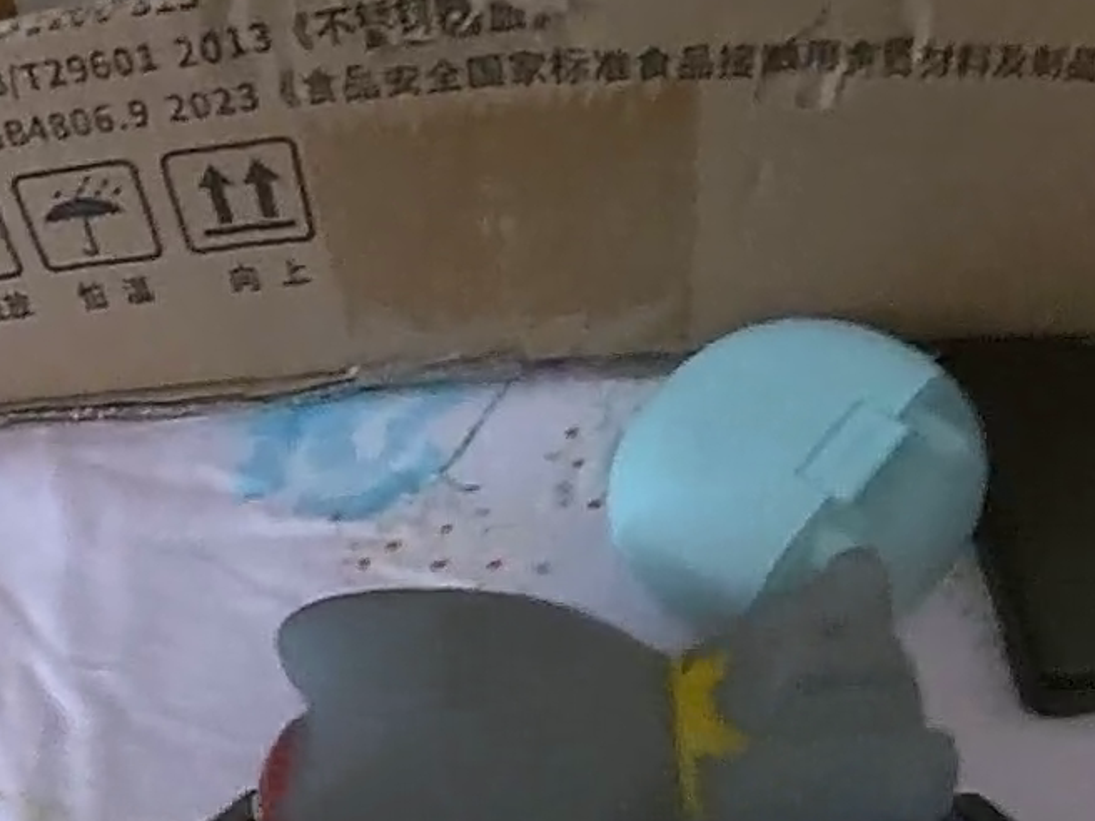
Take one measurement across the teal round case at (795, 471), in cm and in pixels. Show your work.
Actual size ≈ 5.6 cm
Edges: (606, 496), (985, 447)
Size in pixels = √((985 - 606)² + (496 - 447)²) = 382 px
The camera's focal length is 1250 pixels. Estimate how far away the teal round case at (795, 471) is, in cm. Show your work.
Depth = focal length × actual size / size in pixels = 1250 × 5.6 / 382 = 18.3 cm
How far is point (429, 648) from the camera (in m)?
0.130
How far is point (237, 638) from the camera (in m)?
0.176
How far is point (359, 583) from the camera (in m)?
0.182
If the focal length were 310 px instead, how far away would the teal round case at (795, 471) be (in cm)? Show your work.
Depth = focal length × actual size / size in pixels = 310 × 5.6 / 382 = 4.5 cm
